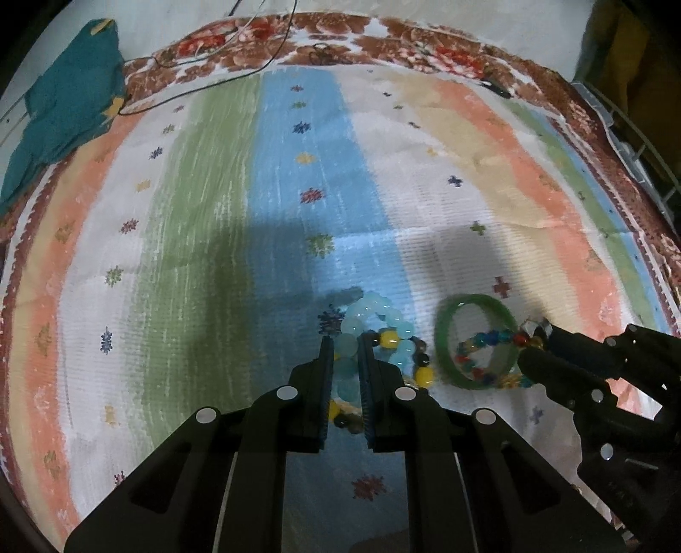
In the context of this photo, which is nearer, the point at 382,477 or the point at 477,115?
the point at 382,477

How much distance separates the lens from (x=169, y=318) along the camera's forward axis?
0.159 meters

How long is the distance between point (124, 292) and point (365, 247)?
0.672 feet

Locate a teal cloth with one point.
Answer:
(64, 114)

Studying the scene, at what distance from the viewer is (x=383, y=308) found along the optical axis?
6.50 inches

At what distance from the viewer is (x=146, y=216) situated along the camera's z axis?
0.640ft

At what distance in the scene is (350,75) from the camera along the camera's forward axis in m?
0.356

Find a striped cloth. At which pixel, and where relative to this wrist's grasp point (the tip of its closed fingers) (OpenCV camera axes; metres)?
(264,179), offset (-0.076, -0.131, 0.094)

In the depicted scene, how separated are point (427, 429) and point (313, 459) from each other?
0.109 metres

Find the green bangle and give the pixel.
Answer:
(476, 340)

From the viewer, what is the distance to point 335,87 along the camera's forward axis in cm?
32.2

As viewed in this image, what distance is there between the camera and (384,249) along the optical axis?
19.9cm

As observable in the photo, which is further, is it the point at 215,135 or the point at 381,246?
the point at 215,135

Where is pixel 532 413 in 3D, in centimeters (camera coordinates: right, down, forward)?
(15.0, 10.6, 15.0)

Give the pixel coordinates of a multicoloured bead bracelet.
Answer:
(489, 357)

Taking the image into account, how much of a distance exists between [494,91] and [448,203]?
50.4cm

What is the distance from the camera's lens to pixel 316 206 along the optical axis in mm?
214

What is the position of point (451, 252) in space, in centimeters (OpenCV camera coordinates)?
(8.7, -2.3, 20.3)

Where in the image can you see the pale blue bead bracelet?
(375, 323)

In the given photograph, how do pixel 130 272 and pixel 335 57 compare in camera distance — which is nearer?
pixel 130 272

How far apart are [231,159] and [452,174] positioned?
0.234 meters

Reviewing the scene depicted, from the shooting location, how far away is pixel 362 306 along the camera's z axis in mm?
162
